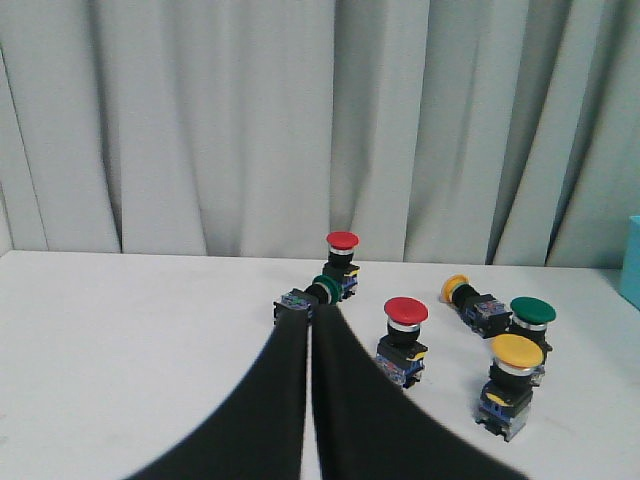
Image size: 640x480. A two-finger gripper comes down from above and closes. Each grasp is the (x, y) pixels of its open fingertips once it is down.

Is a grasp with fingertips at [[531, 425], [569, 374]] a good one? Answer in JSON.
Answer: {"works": false, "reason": "slips"}

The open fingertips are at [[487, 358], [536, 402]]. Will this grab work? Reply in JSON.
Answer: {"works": true}

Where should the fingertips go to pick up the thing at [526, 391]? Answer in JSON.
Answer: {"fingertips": [[472, 367], [551, 393]]}

